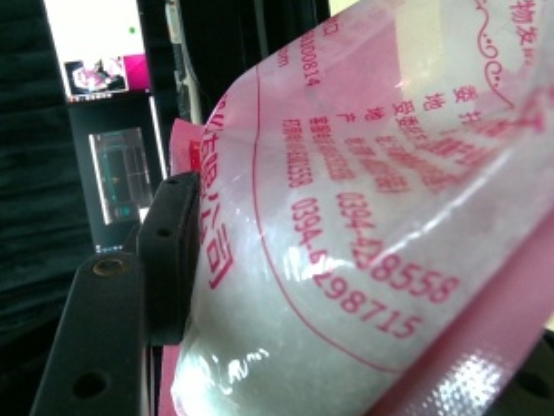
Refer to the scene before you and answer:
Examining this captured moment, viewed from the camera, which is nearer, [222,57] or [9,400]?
[9,400]

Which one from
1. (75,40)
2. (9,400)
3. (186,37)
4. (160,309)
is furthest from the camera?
(75,40)

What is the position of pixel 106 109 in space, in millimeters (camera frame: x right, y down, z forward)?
(-783, -450, 1729)

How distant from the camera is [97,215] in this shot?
176.4 centimetres

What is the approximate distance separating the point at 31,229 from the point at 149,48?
3.964 ft

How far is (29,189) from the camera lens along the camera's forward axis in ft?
6.721

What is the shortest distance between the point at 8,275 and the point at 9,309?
20.3 centimetres

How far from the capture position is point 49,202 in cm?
207.6

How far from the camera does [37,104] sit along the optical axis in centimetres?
200.5

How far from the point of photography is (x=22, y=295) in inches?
82.71

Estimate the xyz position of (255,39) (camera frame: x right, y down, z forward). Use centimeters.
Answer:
(-7.8, -58.5, 136.0)

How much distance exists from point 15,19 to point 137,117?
0.962 metres

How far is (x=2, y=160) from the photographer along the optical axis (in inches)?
78.90

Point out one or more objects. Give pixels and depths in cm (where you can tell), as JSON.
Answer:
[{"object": "lit screen", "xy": [98, 42], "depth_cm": 169.0}, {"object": "bulging bag", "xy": [356, 213]}]

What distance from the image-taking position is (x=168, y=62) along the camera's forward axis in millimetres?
1798

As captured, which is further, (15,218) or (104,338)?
(15,218)

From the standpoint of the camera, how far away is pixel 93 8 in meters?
1.670

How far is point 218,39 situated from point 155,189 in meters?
0.846
